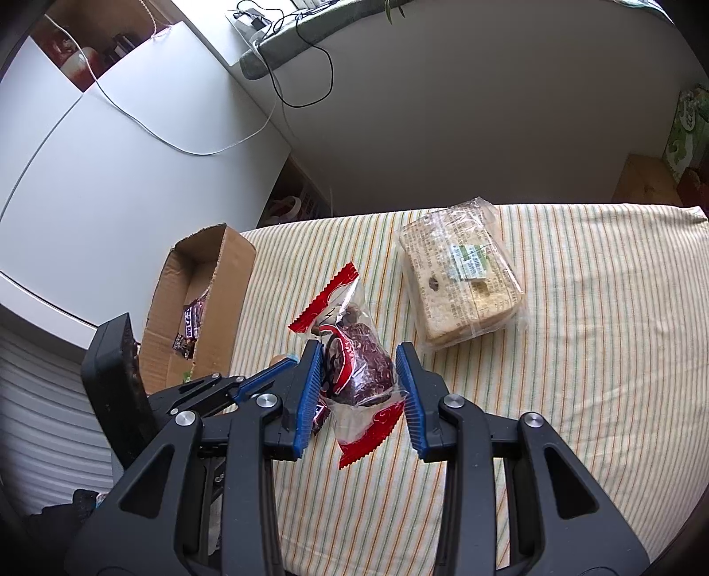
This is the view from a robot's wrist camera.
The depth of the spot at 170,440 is five centimetres.
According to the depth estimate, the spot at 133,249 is thirty-three centimetres from the camera.
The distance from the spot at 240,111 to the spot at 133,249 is thirty-eight centimetres.
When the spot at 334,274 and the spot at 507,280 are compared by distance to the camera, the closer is the spot at 507,280.
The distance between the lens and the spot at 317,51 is thirty-five centimetres.
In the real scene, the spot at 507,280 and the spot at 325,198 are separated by seventy-four centimetres, point to point.
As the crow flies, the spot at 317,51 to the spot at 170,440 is fifty-four centimetres.
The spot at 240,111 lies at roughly forty-nine centimetres from the camera.
